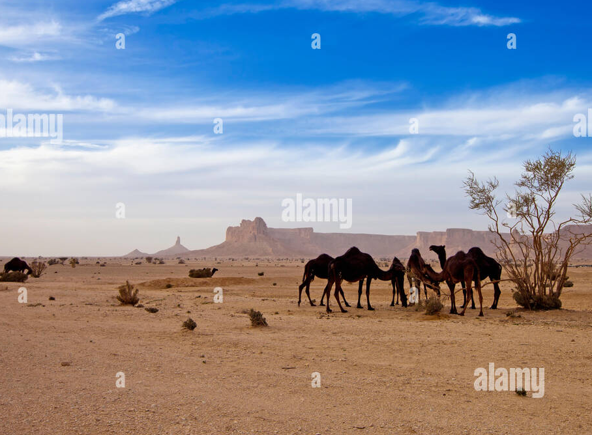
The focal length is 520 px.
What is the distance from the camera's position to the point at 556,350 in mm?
12168

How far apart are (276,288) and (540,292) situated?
19.3 meters

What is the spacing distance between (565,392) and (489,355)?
3.14 meters

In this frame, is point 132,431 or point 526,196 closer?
point 132,431

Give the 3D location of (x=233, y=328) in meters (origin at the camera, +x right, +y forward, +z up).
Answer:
(-1.99, 16.68, -3.60)

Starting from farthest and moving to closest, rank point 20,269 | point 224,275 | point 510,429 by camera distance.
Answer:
point 224,275 → point 20,269 → point 510,429

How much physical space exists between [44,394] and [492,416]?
727 cm

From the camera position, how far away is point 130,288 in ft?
79.5

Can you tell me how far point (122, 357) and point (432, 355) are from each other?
285 inches

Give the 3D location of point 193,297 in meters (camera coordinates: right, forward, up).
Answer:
(-5.51, 28.26, -4.37)

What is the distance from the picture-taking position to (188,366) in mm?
11041

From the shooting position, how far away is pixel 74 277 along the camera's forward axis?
47334mm

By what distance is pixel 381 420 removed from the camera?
24.0 ft

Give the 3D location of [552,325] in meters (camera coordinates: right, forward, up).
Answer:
(8.38, 16.48, -3.53)

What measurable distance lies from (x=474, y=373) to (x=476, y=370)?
0.28m

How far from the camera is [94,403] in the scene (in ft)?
27.0

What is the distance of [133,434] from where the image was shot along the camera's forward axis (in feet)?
22.3

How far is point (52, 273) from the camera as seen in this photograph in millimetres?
54478

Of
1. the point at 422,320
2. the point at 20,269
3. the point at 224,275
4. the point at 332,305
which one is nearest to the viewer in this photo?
the point at 422,320

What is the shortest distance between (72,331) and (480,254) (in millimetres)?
14936

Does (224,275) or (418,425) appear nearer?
(418,425)

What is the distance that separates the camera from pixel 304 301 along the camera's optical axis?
25597 mm

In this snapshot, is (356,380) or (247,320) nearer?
(356,380)
